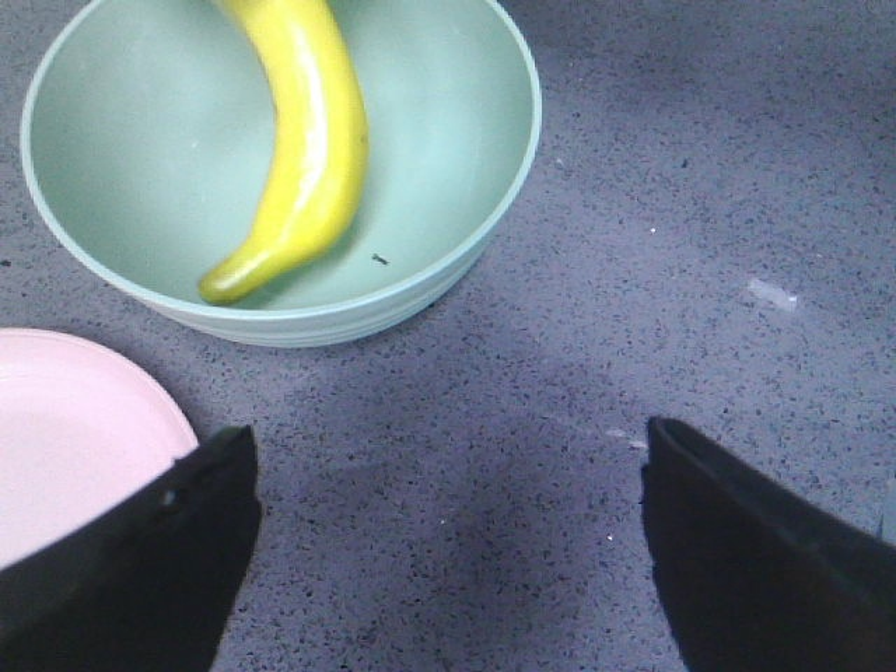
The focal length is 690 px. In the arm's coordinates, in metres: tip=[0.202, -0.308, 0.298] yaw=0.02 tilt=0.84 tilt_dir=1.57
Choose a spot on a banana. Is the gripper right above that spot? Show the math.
Banana: at (310, 202)
Going straight down, the gripper lands at: (418, 598)
Offset right in the image ≈ -0.053 m
Offset up in the image ≈ 0.145 m
Image right, in the arm's axes = (cos(yaw), sin(yaw)) = (cos(0.02), sin(0.02)) = (1.000, 0.020)
Image up, in the arm's axes = (-sin(yaw), cos(yaw)) = (-0.020, 1.000)
Move = offset right × image right + offset up × image up = -0.053 × (1.000, 0.020) + 0.145 × (-0.020, 1.000) = (-0.056, 0.144) m
Target = tip + move = (0.202, -0.308) + (-0.056, 0.144) = (0.146, -0.164) m
Distance to move = √((-0.056)² + 0.144²) = 0.155 m
Lined up (within 0.02 m)? 0.155 ≥ 0.02, so no
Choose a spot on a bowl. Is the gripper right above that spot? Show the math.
Bowl: at (147, 118)
Going straight down, the gripper lands at: (418, 598)
Offset right in the image ≈ -0.133 m
Offset up in the image ≈ 0.195 m
Image right, in the arm's axes = (cos(yaw), sin(yaw)) = (cos(0.02), sin(0.02)) = (1.000, 0.020)
Image up, in the arm's axes = (-sin(yaw), cos(yaw)) = (-0.020, 1.000)
Move = offset right × image right + offset up × image up = -0.133 × (1.000, 0.020) + 0.195 × (-0.020, 1.000) = (-0.137, 0.192) m
Target = tip + move = (0.202, -0.308) + (-0.137, 0.192) = (0.065, -0.116) m
Distance to move = √((-0.137)² + 0.192²) = 0.236 m
Lined up (within 0.02 m)? 0.236 ≥ 0.02, so no
